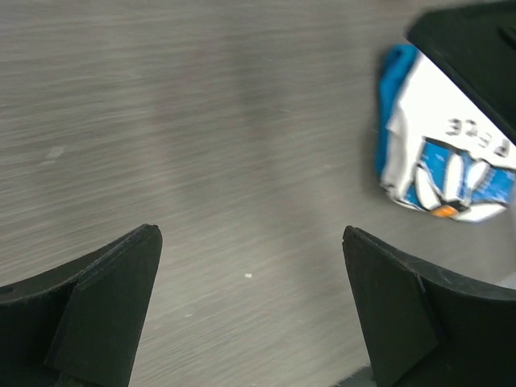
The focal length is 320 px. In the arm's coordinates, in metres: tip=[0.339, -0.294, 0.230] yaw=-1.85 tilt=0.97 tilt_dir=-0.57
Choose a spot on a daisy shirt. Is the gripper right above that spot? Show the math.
Daisy shirt: at (450, 165)
Spot straight below the gripper: (178, 217)
Offset right in the picture ≈ 0.339 m
Offset up in the picture ≈ 0.064 m
Picture right, in the arm's axes = (cos(yaw), sin(yaw)) = (cos(-1.85), sin(-1.85)) = (-0.276, -0.961)
Picture up, in the arm's axes = (-sin(yaw), cos(yaw)) = (0.961, -0.276)
Move = offset right × picture right + offset up × picture up = 0.339 × (-0.276, -0.961) + 0.064 × (0.961, -0.276) = (-0.032, -0.343) m
Target = tip + move = (0.339, -0.294) + (-0.032, -0.343) = (0.307, -0.637) m
Distance to move = √((-0.032)² + (-0.343)²) = 0.344 m
Lined up (within 0.02 m)? 0.344 ≥ 0.02, so no
